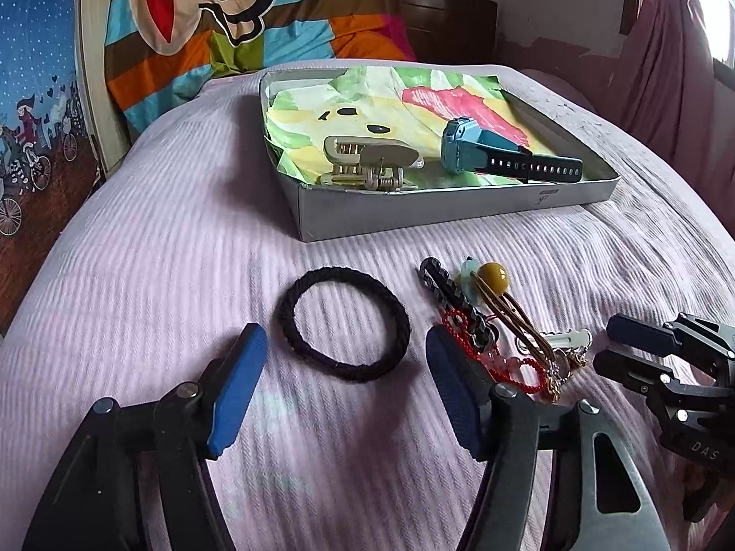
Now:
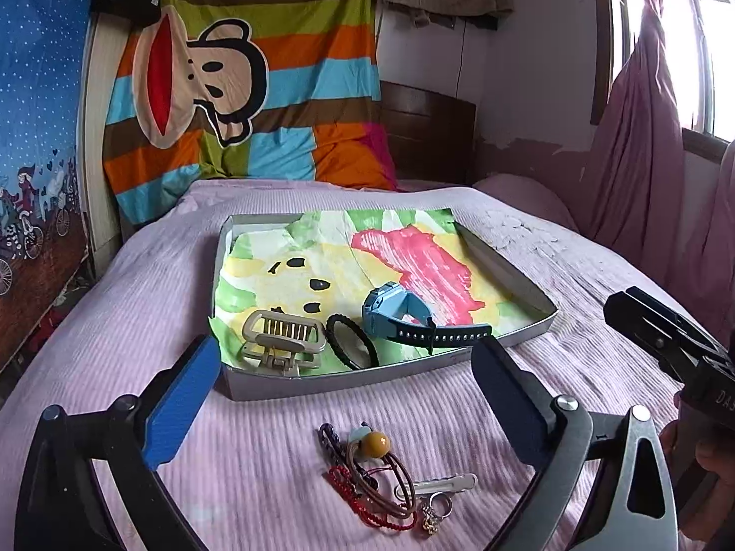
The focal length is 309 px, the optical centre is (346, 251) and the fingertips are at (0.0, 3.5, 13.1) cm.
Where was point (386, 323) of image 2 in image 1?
[474, 151]
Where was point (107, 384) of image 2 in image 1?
[135, 232]
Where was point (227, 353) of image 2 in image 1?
[299, 173]
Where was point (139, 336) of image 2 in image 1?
[175, 178]
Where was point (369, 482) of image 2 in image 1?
[489, 329]
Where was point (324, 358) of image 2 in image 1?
[415, 184]
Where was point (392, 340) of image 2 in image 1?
[481, 172]
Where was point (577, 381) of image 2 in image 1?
[647, 249]
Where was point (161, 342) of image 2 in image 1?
[204, 180]
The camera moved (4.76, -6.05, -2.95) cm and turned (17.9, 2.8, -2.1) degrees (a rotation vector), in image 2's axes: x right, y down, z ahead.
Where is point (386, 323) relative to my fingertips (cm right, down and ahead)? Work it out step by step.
Match in image 1: (474, 151)
Lens distortion: too large to triangulate
Estimated depth: about 24.1 cm
Right of the camera: about 3.2 cm
Down from the camera: about 5.8 cm
From the fingertips = (right, down, depth) - fingertips = (3.2, 5.8, 24.1) - (0.0, 3.5, 13.1) = (3.2, 2.3, 11.0) cm
Would closing now pinch that exact spot? no
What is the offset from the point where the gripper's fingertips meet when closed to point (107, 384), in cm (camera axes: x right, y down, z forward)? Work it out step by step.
Match in image 1: (135, 232)
Lens distortion: too large to triangulate
Estimated depth: about 14.3 cm
Right of the camera: about -15.8 cm
Down from the camera: about 8.8 cm
From the fingertips = (right, down, depth) - fingertips = (-15.8, 8.8, 14.3) - (0.0, 3.5, 13.1) = (-15.8, 5.3, 1.2) cm
Would closing now pinch that exact spot? no
